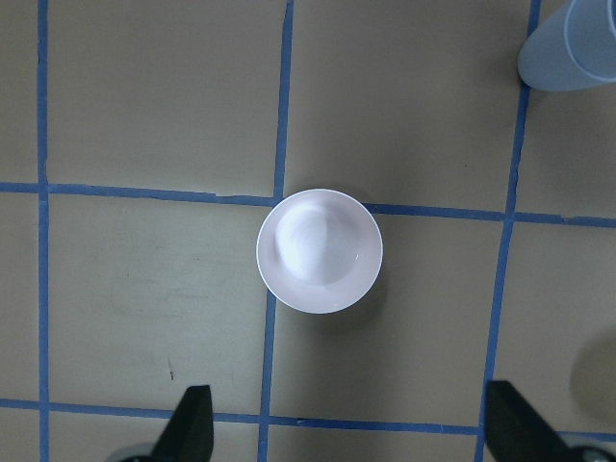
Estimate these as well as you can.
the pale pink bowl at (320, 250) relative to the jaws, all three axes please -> It's 5 mm left, 4 mm up and 305 mm forward.
